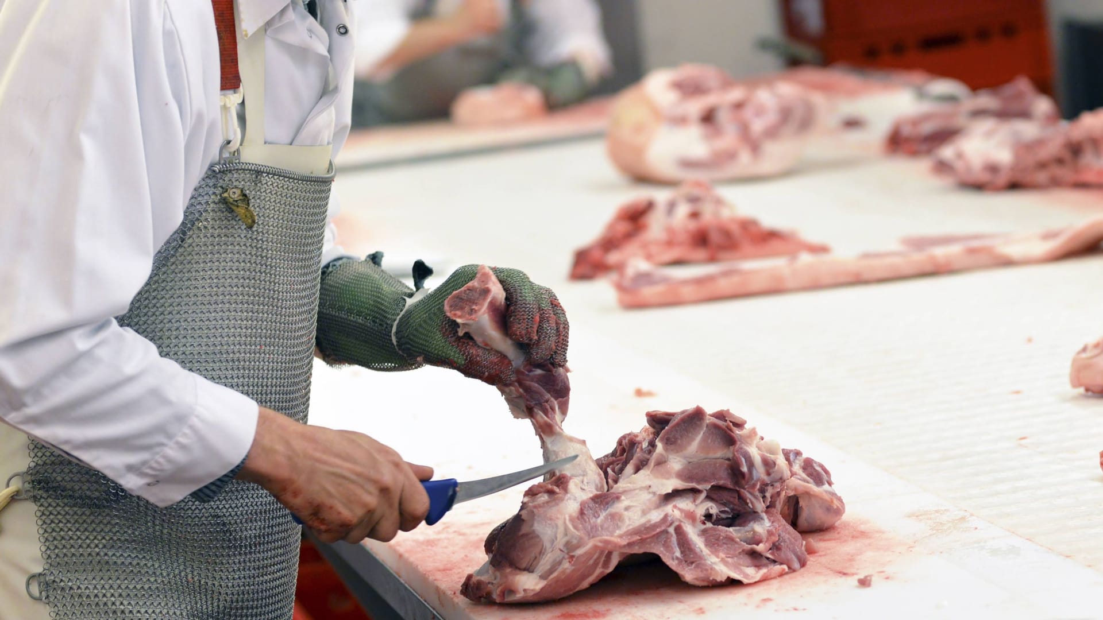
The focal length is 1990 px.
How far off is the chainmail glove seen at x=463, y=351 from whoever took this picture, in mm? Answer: 1426 millimetres
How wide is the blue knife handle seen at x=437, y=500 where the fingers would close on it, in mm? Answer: 28 millimetres
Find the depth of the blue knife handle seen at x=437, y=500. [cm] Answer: 132.1 centimetres
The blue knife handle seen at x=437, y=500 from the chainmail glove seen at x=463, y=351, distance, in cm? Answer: 14.3 centimetres
